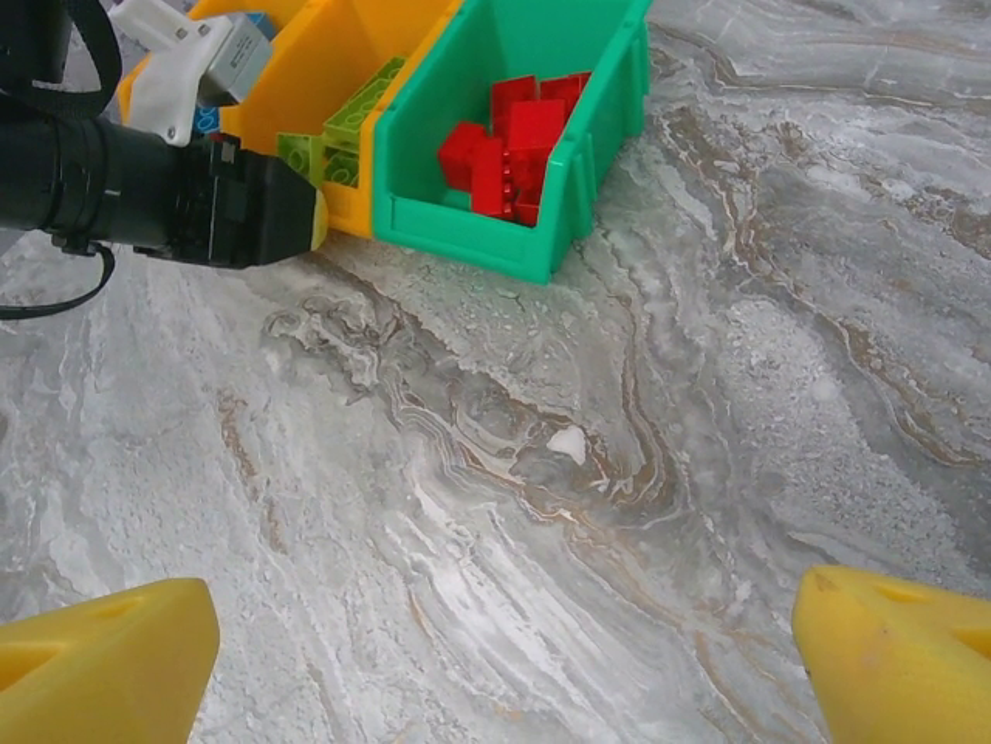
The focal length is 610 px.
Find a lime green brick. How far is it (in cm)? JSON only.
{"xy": [342, 130], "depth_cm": 40.0}
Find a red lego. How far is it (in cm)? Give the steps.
Position in the image: (456, 154)
Endpoints: (449, 186), (468, 123)
Size in pixels = √((468 - 449)² + (186 - 123)²) = 66 px
Actual size ≈ 4.1 cm
Depth = focal length · actual size / size in pixels = 610 · 4.1 / 66 = 37.9 cm
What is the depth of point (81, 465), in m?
0.387
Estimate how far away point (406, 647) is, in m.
0.286
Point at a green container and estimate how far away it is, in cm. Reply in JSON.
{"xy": [497, 39], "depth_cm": 40.3}
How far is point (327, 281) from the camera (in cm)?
40.9
